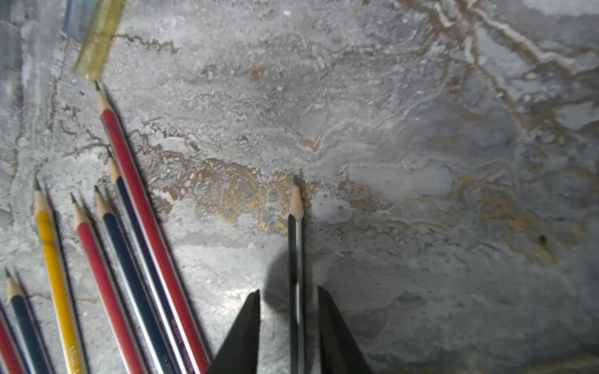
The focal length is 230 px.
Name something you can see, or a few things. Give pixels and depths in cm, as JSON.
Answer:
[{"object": "black pencil", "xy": [296, 260], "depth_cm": 10.2}]

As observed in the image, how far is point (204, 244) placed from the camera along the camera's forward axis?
0.112 metres

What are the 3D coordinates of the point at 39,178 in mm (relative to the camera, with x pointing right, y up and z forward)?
(-160, 5, 133)

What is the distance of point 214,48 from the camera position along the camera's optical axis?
0.347 feet

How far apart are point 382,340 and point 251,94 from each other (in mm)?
115

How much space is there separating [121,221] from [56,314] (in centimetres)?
6.3

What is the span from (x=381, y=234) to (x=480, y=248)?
0.117 ft

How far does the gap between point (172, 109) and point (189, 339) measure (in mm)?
107

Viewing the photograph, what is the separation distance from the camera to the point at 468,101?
0.284ft

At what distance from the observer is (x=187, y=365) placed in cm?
11.2

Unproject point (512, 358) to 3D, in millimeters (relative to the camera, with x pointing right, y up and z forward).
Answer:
(79, -59, 89)

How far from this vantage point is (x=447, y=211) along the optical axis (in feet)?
0.296

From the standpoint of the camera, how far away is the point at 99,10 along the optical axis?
4.65 inches

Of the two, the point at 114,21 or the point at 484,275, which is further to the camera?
the point at 114,21

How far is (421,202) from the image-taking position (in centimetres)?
9.2

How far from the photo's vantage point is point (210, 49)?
0.106 m

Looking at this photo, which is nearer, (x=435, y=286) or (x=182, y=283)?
(x=435, y=286)

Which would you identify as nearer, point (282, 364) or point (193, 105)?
point (282, 364)
